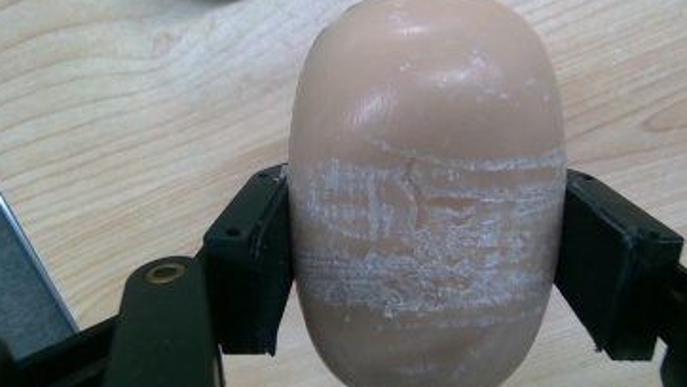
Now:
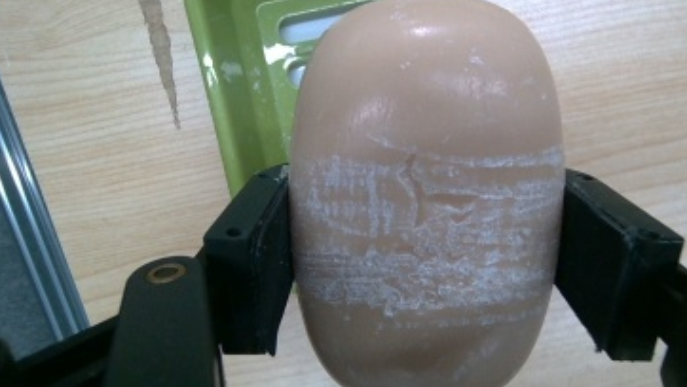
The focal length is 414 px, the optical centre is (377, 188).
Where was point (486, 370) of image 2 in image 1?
on the gripper
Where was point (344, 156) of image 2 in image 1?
moved
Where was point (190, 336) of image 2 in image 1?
on the gripper
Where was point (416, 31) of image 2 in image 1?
moved
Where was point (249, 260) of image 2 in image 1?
on the gripper
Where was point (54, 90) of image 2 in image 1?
out of view
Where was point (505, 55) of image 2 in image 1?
moved
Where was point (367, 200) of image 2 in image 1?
moved
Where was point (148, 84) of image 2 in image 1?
out of view
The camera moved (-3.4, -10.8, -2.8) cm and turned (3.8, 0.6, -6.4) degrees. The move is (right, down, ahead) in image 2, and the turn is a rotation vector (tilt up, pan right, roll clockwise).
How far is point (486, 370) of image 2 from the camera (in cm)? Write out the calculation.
In image 1: it moves with the camera, so can't triangulate
Depth by eye ≈ 7.9 cm
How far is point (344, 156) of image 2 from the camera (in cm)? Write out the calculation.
In image 1: it moved, so can't triangulate
Depth by eye ≈ 7.1 cm
